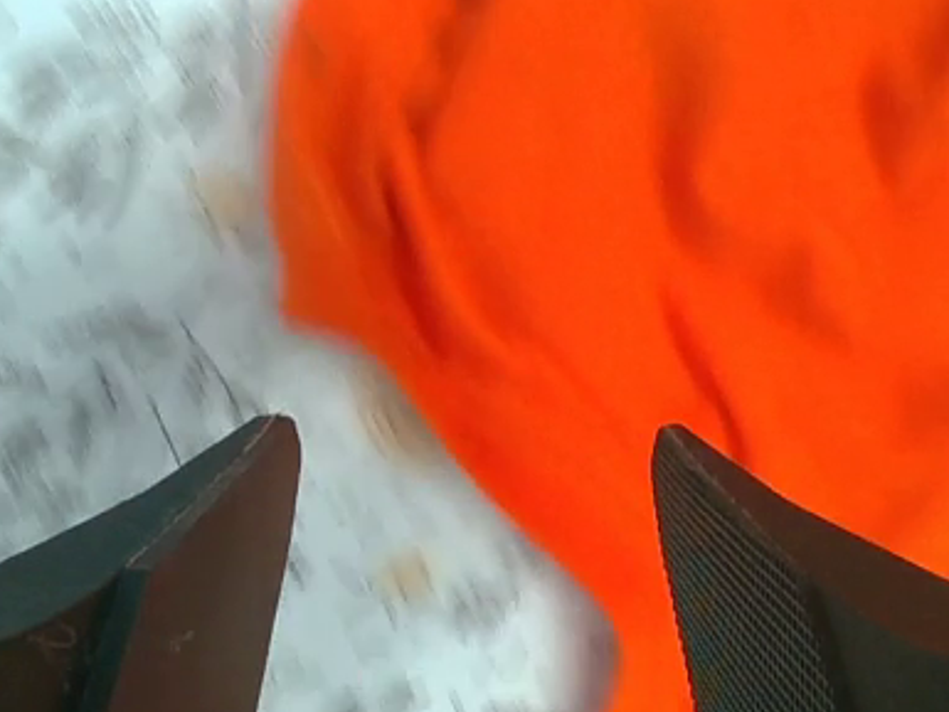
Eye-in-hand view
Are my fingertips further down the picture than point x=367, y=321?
Yes.
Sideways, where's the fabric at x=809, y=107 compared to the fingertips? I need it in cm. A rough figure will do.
8 centimetres to the right.
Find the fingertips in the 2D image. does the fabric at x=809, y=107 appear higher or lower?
Higher.
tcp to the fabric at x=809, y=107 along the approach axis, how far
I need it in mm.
Around 103 millimetres.
